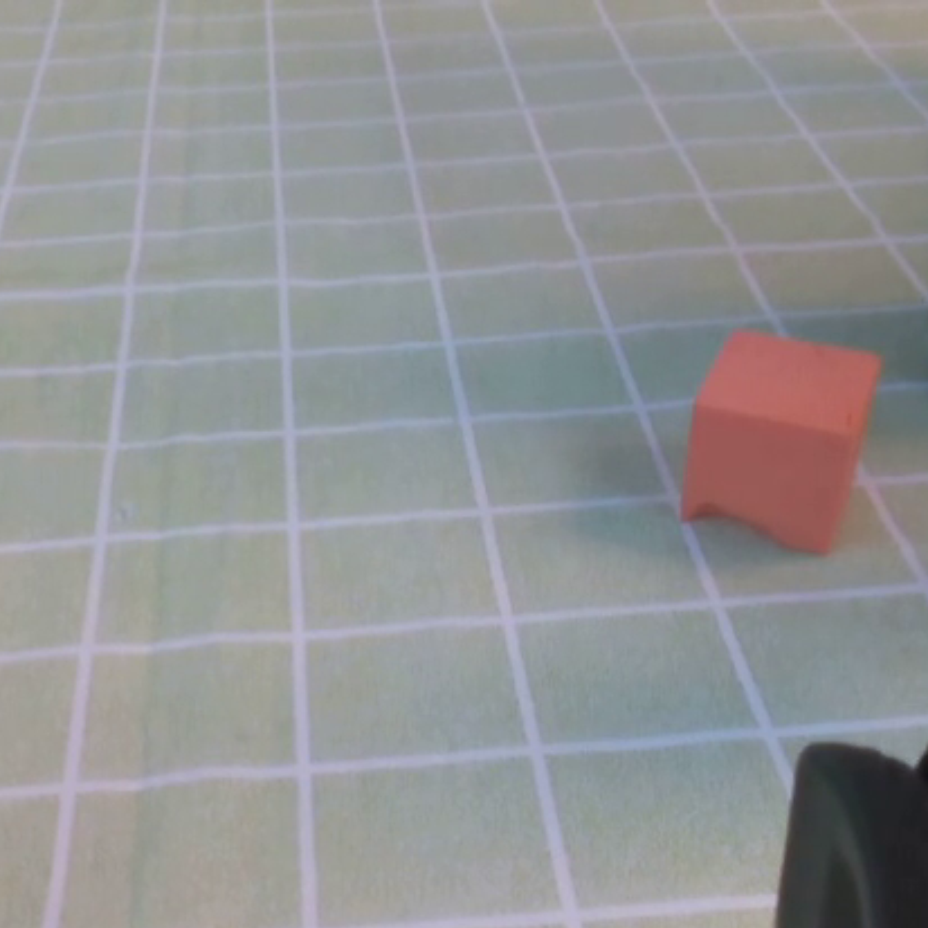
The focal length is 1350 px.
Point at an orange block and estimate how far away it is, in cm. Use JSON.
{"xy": [783, 405], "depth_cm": 30.6}
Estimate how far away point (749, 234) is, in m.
0.435
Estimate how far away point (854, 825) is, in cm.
9.8
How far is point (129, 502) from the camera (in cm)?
34.7
